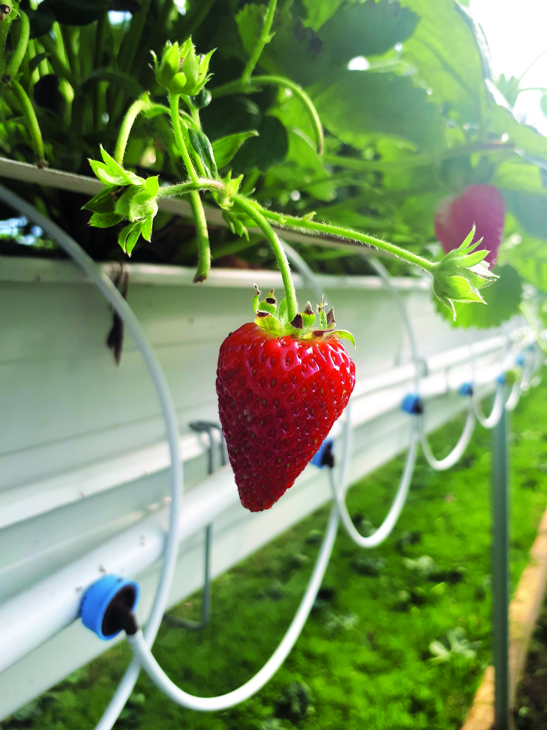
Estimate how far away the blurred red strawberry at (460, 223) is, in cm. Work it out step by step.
Edges: (490, 185), (490, 267)
Actual span ≈ 4.4 cm
Apparent span = 267 − 185 = 82 px
Focal length ≈ 570 px
Distance = focal length × actual span / apparent span = 570 × 4.4 / 82 = 30.6 cm
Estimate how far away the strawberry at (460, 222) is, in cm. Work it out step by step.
Edges: (490, 184), (490, 267)
Actual span ≈ 4.3 cm
Apparent span = 267 − 184 = 83 px
Distance = focal length × actual span / apparent span = 570 × 4.3 / 83 = 29.5 cm
